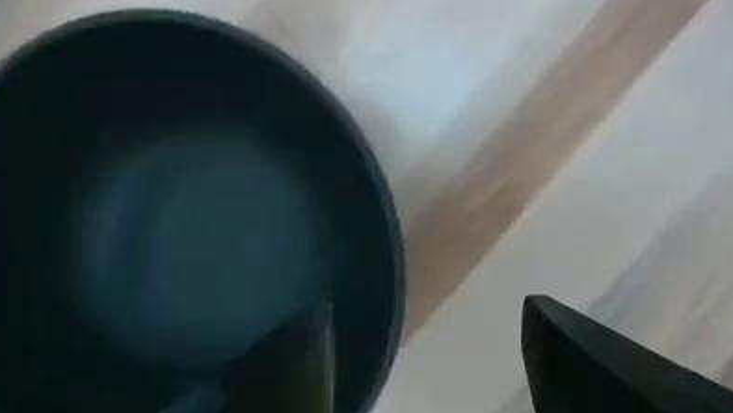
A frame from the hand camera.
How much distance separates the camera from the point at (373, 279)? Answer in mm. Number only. 203
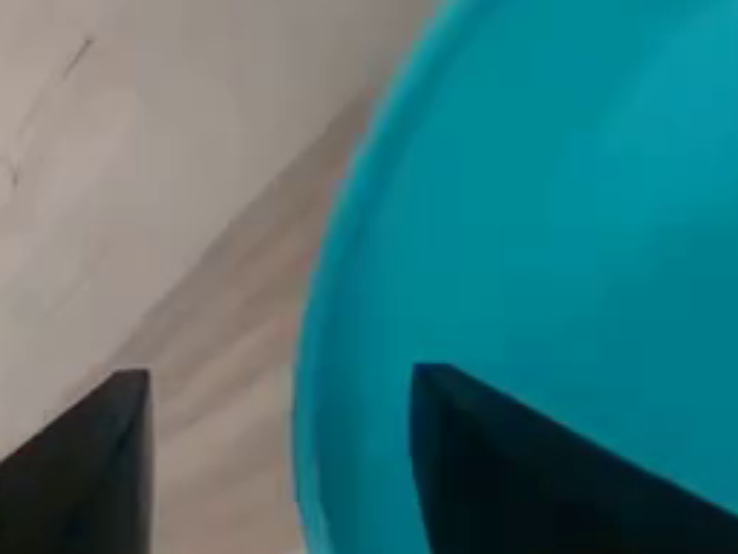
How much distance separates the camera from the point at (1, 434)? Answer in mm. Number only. 190
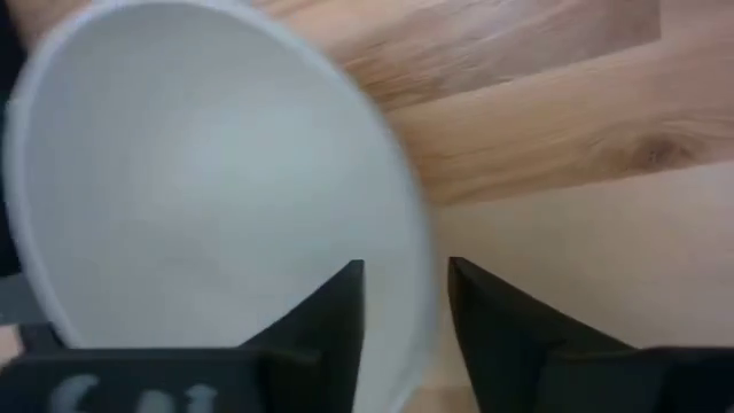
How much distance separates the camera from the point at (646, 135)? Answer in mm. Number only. 129
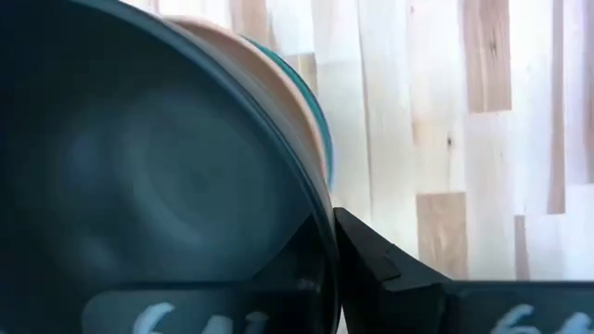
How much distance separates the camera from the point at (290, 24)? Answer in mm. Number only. 292
